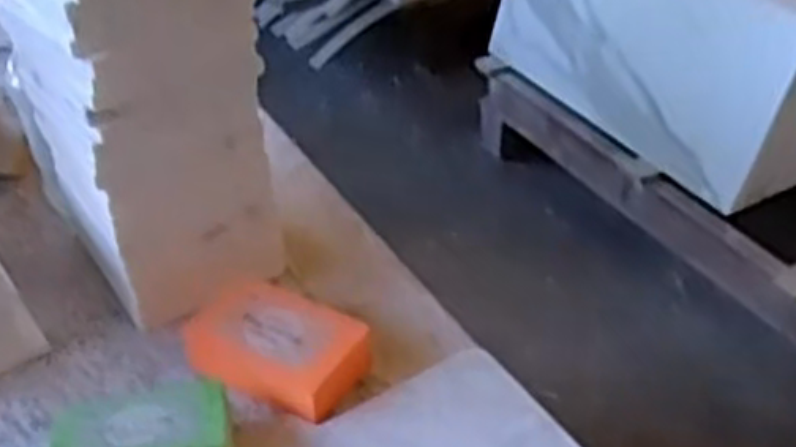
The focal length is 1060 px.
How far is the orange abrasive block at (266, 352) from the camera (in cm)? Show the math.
Endpoints: (197, 312), (361, 382)
Physical size ≈ 10.0 cm
Size in pixels = √((361 − 197)² + (382 − 312)²) = 178 px
Distance = focal length × physical size / size in pixels = 1060 × 10.0 / 178 = 59.6 cm
